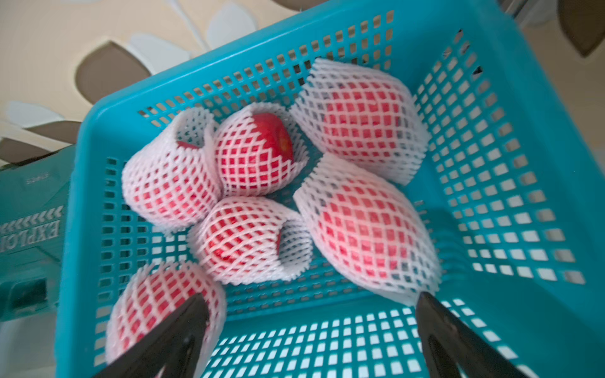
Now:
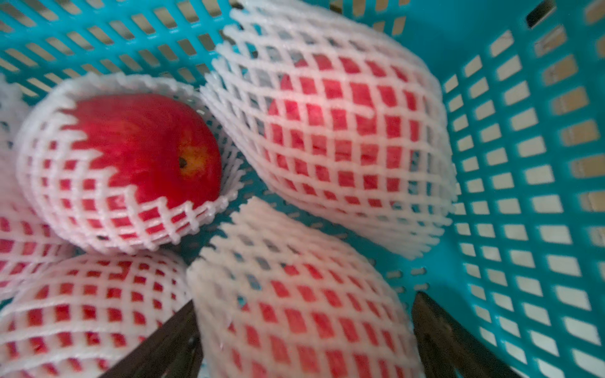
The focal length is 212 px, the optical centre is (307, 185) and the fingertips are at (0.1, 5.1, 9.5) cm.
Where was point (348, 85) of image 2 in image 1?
[364, 93]
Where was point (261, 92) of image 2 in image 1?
[324, 101]
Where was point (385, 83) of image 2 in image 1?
[380, 90]
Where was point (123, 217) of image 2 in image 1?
[264, 165]
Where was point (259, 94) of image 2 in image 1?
[323, 103]
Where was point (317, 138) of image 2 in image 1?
[352, 118]
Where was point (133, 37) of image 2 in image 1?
[257, 85]
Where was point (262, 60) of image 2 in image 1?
[324, 88]
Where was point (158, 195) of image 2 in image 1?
[278, 154]
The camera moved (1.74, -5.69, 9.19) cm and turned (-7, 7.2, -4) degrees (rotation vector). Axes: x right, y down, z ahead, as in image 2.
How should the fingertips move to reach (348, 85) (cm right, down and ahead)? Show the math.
In image 1: (364, 93)
Lens distortion: small, but non-square pixels can throw off triangulation
Estimated depth ≈ 7.6 cm
Right of the camera ≈ 1.5 cm
Down from the camera ≈ -3.3 cm
From the fingertips = (right, down, depth) - fingertips = (1.5, -3.3, 7.6) - (0.1, 5.1, 9.5) = (1.4, -8.4, -1.9) cm
If I closed now, would that point be between the fingertips? no
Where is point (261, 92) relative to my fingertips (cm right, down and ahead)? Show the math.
In image 1: (324, 101)
Lens distortion: small
With the camera's turn undone = (324, 101) rotated by (7, -7.2, 4) degrees = (305, 70)
Disparity in x = 305 - 261 = 44 px
Pixels from centre = 305 - 307 = -2 px
Depth = (focal length * move right - pixels from centre * move ahead) / disparity = (212 * 1.74 - (-2) * 9.19) / 44 = (368.88 - (-18.38)) / 44 = 387.26 / 44 = 8.8 cm
Right of the camera ≈ -1.9 cm
Down from the camera ≈ -3.6 cm
From the fingertips = (right, down, depth) - fingertips = (-1.9, -3.6, 8.8) - (0.1, 5.1, 9.5) = (-2.0, -8.7, -0.7) cm
If I closed now, would that point be between the fingertips? no
